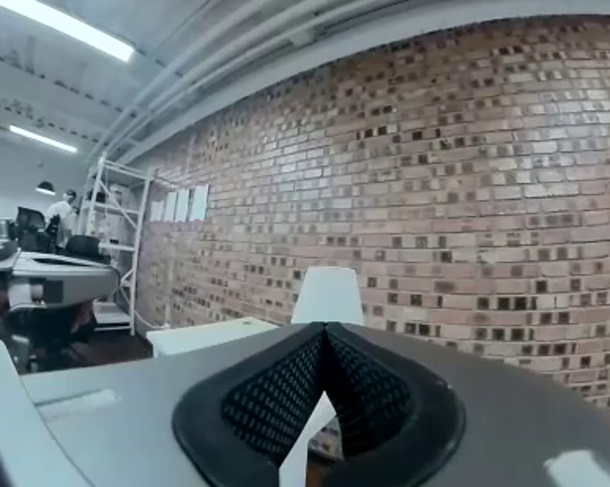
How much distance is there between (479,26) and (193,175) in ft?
7.869

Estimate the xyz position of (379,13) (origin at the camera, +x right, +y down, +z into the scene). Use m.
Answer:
(0.475, -1.520, 1.090)

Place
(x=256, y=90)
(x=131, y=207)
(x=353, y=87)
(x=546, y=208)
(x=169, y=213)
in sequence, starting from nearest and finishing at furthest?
(x=546, y=208) < (x=353, y=87) < (x=256, y=90) < (x=169, y=213) < (x=131, y=207)

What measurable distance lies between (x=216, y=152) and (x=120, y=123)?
6.936 ft

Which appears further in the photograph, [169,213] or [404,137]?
[169,213]

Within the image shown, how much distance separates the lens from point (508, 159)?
72.5cm

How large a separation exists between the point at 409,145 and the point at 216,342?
1224 millimetres

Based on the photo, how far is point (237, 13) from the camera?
1.061 meters

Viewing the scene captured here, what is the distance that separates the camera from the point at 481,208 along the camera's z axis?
0.791 metres

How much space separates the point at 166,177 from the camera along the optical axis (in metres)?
2.374

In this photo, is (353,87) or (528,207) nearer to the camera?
(528,207)

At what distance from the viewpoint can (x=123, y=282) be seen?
8.257 feet

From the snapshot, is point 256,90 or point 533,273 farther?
point 256,90

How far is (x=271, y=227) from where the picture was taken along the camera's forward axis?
4.587 ft

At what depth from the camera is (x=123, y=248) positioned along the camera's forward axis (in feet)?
7.911

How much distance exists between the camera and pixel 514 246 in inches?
28.14

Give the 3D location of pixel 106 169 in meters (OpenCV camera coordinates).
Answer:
(-2.245, -0.745, 2.171)

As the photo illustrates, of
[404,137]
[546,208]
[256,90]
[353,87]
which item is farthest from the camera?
[256,90]

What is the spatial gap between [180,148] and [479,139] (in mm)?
2623

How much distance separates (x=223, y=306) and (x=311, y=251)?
0.796 meters

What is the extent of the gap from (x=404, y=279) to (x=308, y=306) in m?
0.501

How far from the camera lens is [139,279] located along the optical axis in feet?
8.279

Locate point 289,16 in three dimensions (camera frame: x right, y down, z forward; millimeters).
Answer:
(-124, -1346, 1041)
